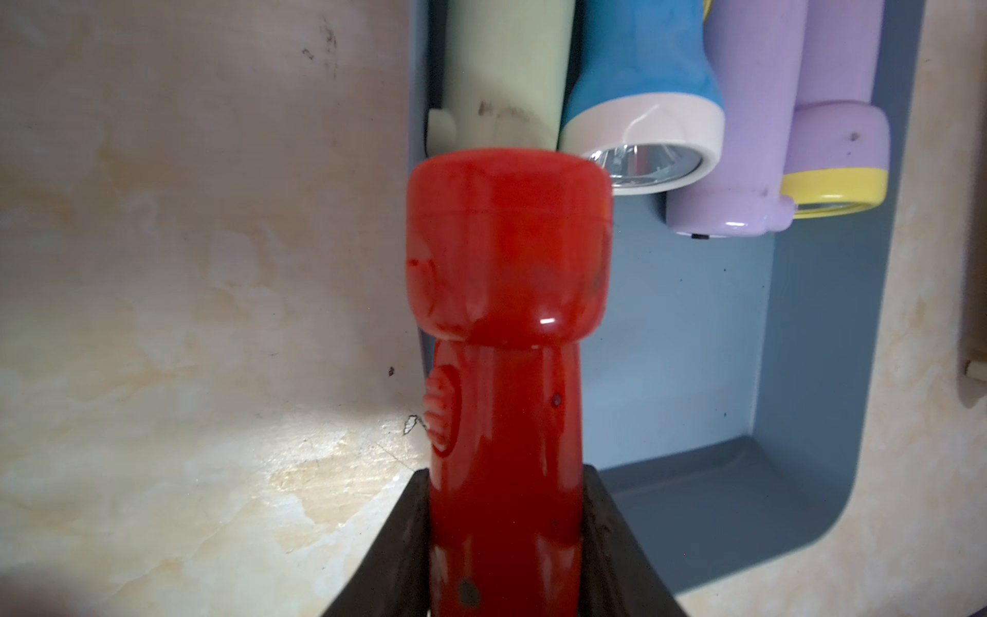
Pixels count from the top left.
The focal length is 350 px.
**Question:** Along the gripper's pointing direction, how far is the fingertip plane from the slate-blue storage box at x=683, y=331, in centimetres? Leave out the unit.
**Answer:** 7.4

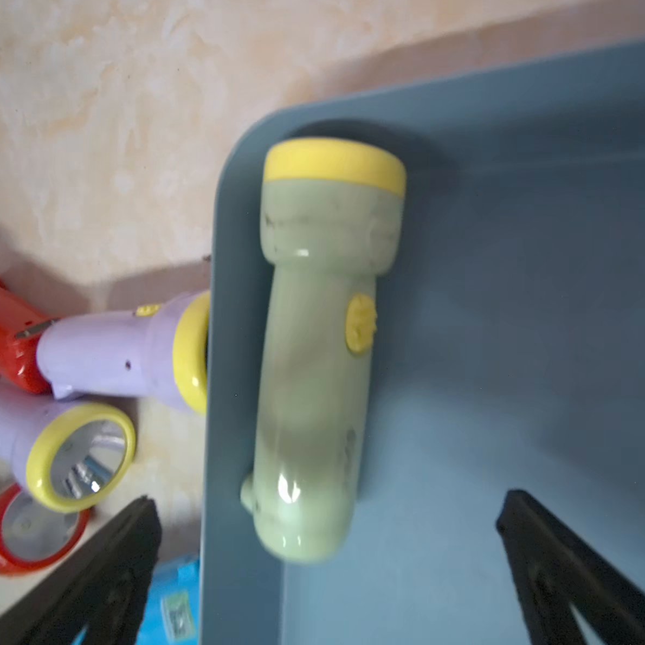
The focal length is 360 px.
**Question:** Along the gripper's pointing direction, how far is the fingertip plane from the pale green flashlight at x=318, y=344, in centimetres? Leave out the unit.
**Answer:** 3.1

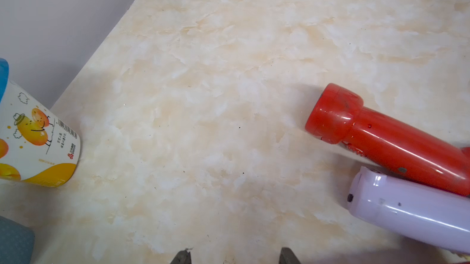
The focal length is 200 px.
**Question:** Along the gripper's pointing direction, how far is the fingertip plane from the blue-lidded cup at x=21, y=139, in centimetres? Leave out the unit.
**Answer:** 8.9

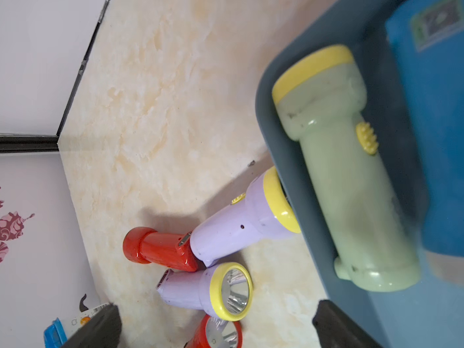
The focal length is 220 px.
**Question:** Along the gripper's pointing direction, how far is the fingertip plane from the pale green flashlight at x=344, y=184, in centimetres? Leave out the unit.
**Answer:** 4.6

